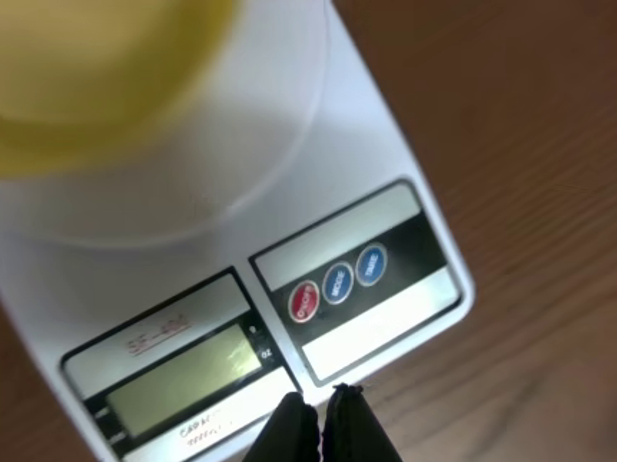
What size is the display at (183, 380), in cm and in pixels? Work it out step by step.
Physical size ~ 5.1 cm
Opposite edges: (119, 416), (249, 344)
Size in the image = sqrt((249 - 119)**2 + (416 - 344)**2) = 149 px
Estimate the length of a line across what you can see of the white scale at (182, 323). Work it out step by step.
Physical size ~ 15.1 cm
Opposite edges: (28, 352), (400, 134)
Size in the image = sqrt((400 - 28)**2 + (352 - 134)**2) = 431 px
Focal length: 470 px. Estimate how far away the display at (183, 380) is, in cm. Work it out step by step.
Distance from the camera = focal length * physical size / size in the image = 470 * 5.1 / 149 = 16.1 cm
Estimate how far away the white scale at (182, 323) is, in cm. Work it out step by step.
Distance from the camera = focal length * physical size / size in the image = 470 * 15.1 / 431 = 16.5 cm
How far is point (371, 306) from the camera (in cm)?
17.6
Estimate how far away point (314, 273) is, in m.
0.171
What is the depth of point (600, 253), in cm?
21.0
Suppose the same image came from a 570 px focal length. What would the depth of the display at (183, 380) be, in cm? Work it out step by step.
Distance from the camera = focal length * physical size / size in the image = 570 * 5.1 / 149 = 19.5 cm
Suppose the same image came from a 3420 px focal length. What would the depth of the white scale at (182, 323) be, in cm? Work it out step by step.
Distance from the camera = focal length * physical size / size in the image = 3420 * 15.1 / 431 = 119.8 cm
